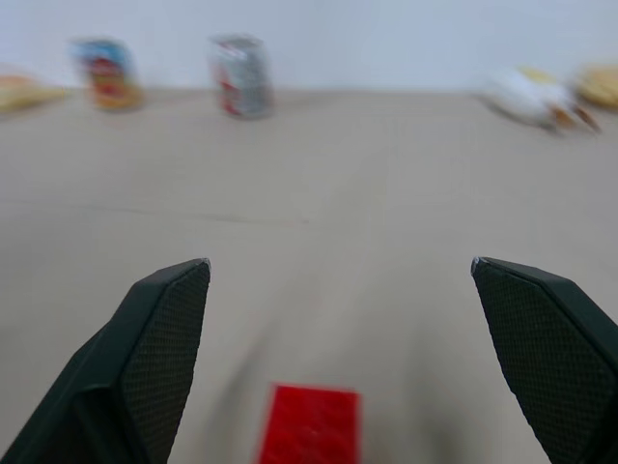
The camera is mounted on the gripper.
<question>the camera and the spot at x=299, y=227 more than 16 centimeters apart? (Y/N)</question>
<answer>Y</answer>
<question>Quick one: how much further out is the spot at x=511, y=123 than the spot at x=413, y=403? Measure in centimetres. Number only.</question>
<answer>30.3</answer>
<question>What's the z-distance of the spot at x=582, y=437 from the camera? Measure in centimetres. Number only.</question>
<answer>6.3</answer>
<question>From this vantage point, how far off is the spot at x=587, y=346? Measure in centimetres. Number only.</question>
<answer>6.2</answer>
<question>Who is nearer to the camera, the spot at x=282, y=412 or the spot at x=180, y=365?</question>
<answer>spot at x=180, y=365</answer>
